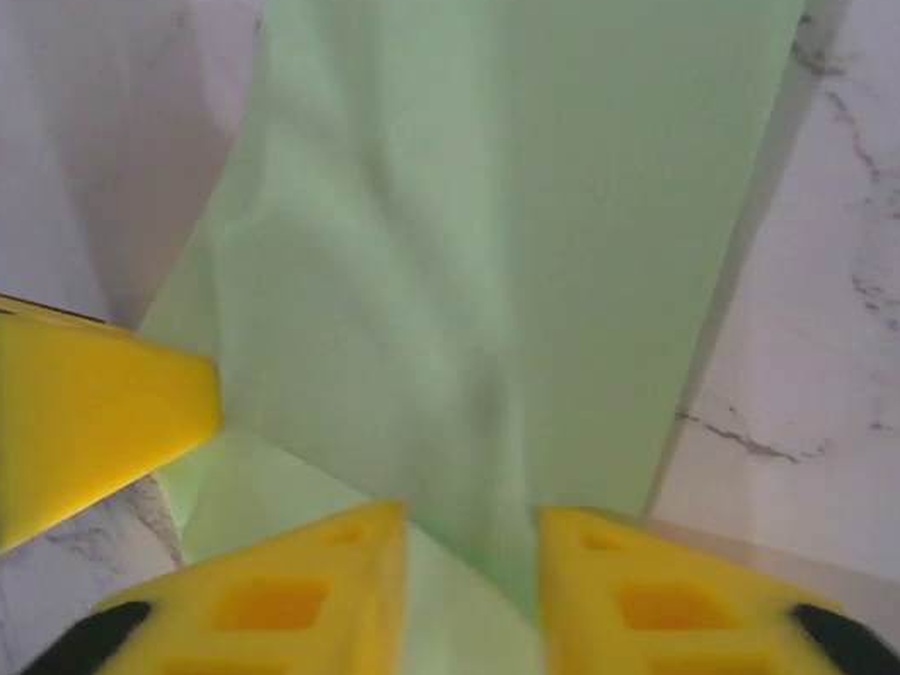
Prompt: Compute the distance along the gripper's forward axis from the finger tips to the green sheet near (445, 273). I need it in inches. Use a full sentence.
Response: Only counting the approach direction, the green sheet near (445, 273) is forward of the fingertip plane by 1.1 inches.

Prompt: Give the vertical distance between the gripper's pointing direction and the green sheet near (445, 273) in the hand-mounted camera view. I need it in inches. Use a full sentence.
Response: For the arm to point straight at the green sheet near (445, 273), its up/down shift in the gripper's own frame is 1.1 inches up.

Prompt: Measure the sideways offset of the green sheet near (445, 273) from the jaws. I need it in inches. Use a full sentence.
Response: Measured sideways from the fingers, the position of the green sheet near (445, 273) is 0.2 inches left.

